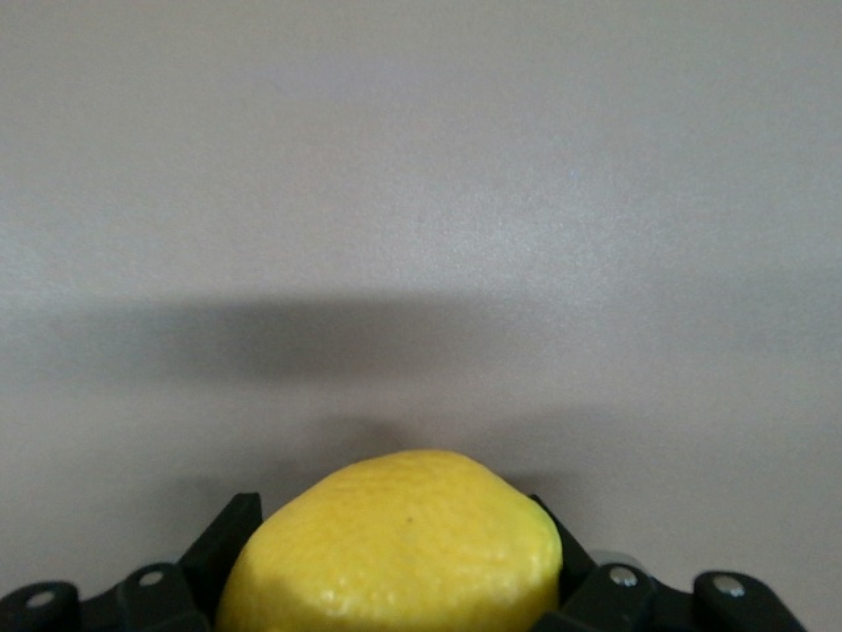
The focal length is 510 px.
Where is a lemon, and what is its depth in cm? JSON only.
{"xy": [413, 540], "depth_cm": 10.8}
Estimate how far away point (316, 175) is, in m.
0.176
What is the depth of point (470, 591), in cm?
10.3
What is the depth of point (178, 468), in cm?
18.0
